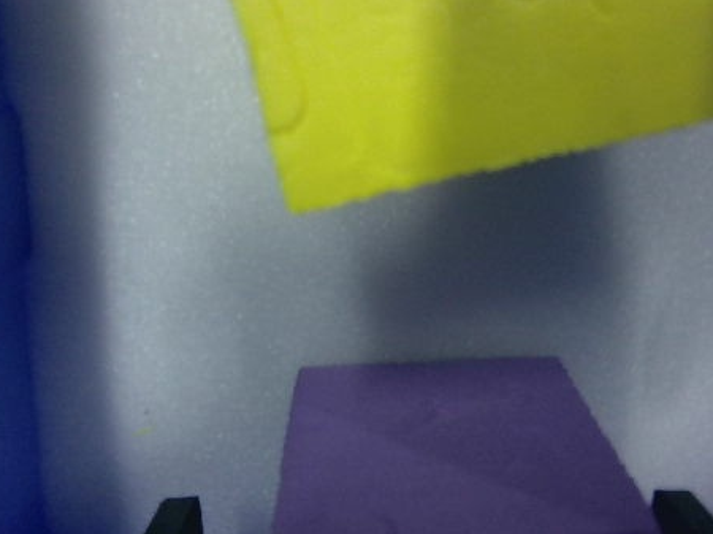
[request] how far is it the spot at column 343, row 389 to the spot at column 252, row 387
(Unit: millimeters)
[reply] Approximately 23mm.
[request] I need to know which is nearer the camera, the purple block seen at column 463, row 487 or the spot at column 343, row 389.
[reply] The purple block seen at column 463, row 487 is the nearer one.
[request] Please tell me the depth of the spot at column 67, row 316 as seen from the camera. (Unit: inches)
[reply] Its depth is about 6.4in.
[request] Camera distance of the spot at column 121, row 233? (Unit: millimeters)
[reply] Roughly 155mm from the viewpoint.
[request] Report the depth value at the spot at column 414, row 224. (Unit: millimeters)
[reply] The camera is 153mm from the spot at column 414, row 224.
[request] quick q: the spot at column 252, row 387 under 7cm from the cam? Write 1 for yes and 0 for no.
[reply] 0
